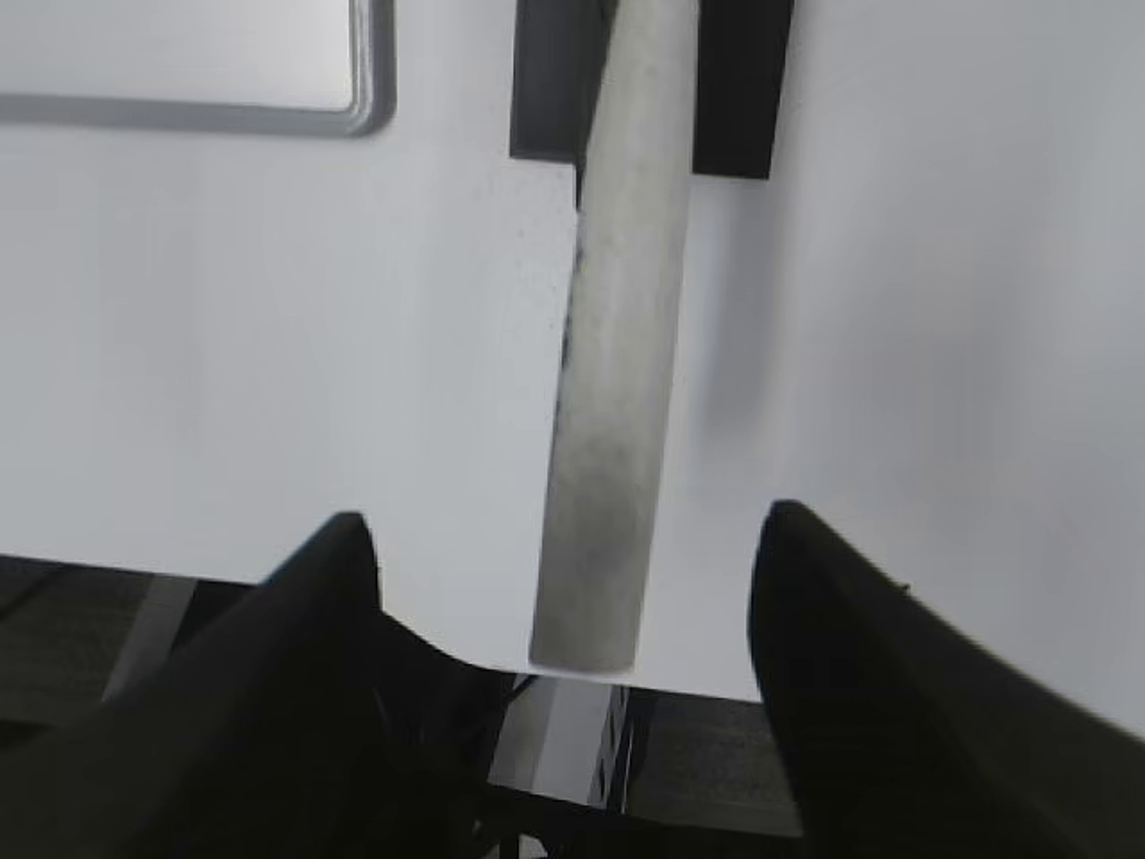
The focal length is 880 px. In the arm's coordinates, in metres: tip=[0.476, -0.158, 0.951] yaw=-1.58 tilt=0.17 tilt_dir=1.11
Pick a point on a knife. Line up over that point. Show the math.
Knife: pixel (609, 412)
Where the gripper would land: (585, 504)
Offset right in the image ≈ 0.003 m
Offset up in the image ≈ 0.015 m
Image right, in the arm's axes = (cos(yaw), sin(yaw)) = (cos(-1.58), sin(-1.58)) = (-0.009, -1.000)
Image up, in the arm's axes = (-sin(yaw), cos(yaw)) = (1.000, -0.009)
Move = offset right * image right + offset up * image up = 0.003 * (-0.009, -1.000) + 0.015 * (1.000, -0.009) = (0.015, -0.003) m
Target = tip + move = (0.476, -0.158) + (0.015, -0.003) = (0.491, -0.161) m
Length of the move = sqrt(0.015^2 + (-0.003)^2) = 0.015 m
Lined up already (within 0.02 m)? 0.015 < 0.02, so yes
